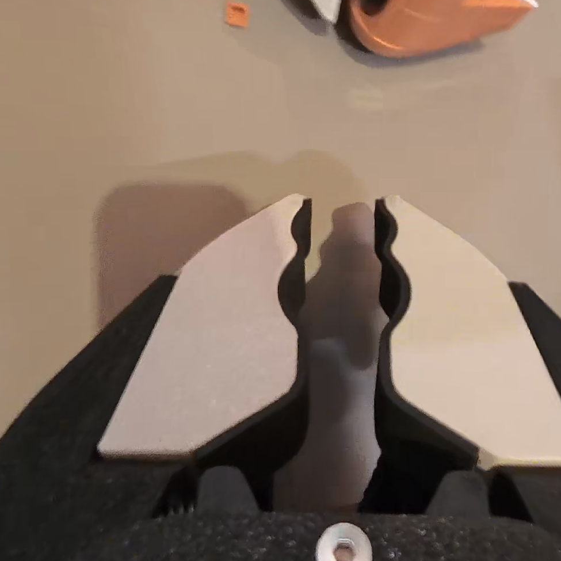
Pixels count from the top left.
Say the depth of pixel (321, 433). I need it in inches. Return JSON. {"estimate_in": 6.2}
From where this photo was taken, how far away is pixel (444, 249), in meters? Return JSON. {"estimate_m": 0.100}
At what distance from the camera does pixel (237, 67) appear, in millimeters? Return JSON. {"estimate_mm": 164}
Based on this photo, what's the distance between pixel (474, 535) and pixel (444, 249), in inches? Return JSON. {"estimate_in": 2.4}
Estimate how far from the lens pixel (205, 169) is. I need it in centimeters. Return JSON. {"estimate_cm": 16.1}
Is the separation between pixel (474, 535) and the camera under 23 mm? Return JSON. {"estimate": false}
